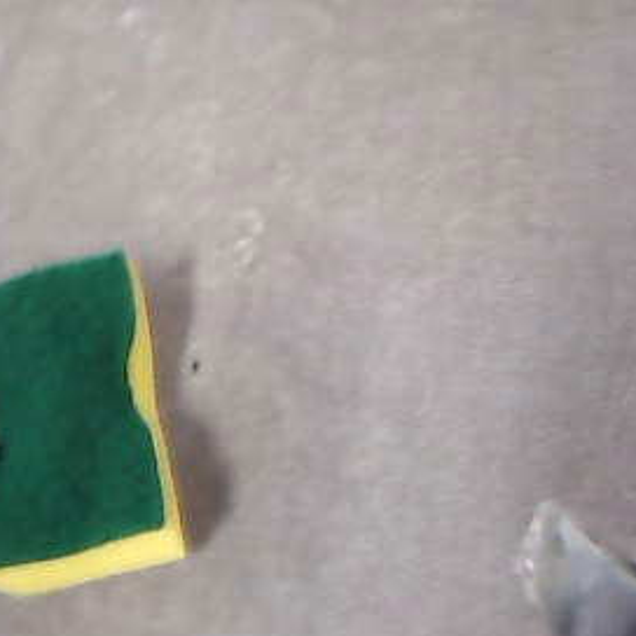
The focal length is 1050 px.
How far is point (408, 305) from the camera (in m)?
0.34
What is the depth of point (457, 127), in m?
0.36
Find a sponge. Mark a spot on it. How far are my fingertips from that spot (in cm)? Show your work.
Where the fingertips would meet: pixel (176, 534), depth ~ 13.4 cm
Sponge: pixel (68, 417), depth ~ 33.0 cm
Forward = object depth - fingertip depth = 33.0 - 13.4 = 19.6 cm
Right of the fingertips ~ -3.4 cm
Down from the fingertips ~ 0.1 cm
Distance = sqrt(forward**2 + right**2 + down**2) = sqrt(19.6**2 + (-3.4)**2 + 0.1**2) = 19.9 cm
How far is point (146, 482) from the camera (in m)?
0.31
